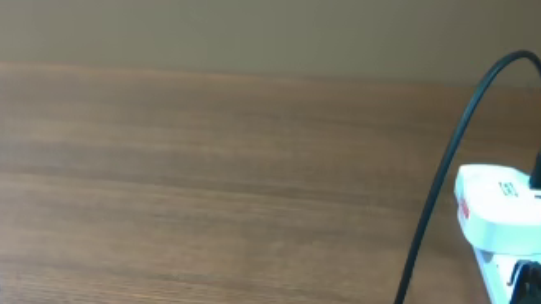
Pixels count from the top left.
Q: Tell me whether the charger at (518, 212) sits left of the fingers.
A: no
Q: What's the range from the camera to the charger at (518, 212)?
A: 32.9 cm
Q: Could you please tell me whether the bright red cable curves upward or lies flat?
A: The cable is actually black rather than red, and it curves upward in an arch.
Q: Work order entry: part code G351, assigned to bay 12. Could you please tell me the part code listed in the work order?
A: The part code listed is G351.
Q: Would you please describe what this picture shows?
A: A brown wood-grain surface meets a plain greyish-beige area at the top, with a black cable arching on the right beside a white plug-like device.
